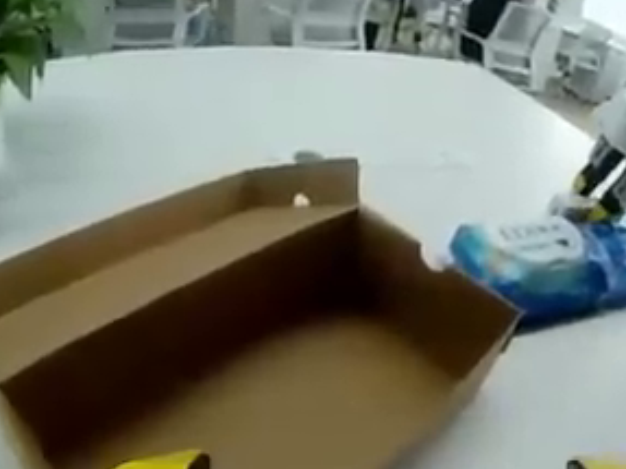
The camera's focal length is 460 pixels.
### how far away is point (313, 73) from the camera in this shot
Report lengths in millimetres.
921mm.

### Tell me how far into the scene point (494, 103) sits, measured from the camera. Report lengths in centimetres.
94.2cm.

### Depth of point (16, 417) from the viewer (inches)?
7.8in.

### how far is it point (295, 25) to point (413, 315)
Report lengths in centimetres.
243.6cm.

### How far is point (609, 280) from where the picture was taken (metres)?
0.398m.

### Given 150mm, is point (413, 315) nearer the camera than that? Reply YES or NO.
NO.

